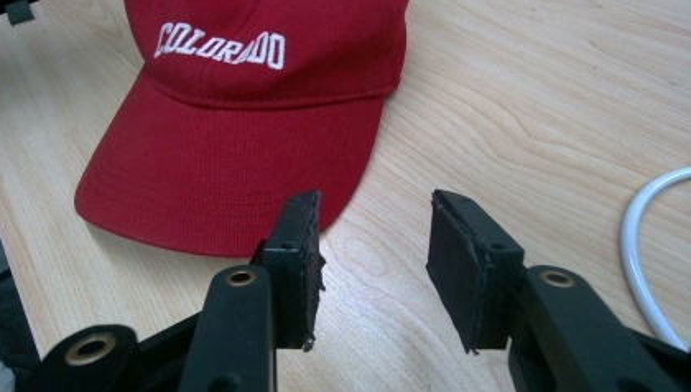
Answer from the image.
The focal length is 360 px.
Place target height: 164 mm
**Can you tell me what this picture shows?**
A black two-fingered gripper reaches over a light wooden surface where a red cap with white lettering lies, with part of a pale cable at the right edge.

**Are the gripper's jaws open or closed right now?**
The gripper is open, with a clear gap between its two jaws.

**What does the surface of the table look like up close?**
It has a pale wood-grain pattern with wavy lines running through it.

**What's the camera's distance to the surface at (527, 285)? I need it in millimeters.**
Around 68 mm

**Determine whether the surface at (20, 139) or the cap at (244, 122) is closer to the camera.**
The cap at (244, 122)

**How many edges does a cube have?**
Twelve edges

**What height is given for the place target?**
164 mm

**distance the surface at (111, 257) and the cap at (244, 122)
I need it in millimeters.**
Around 96 mm

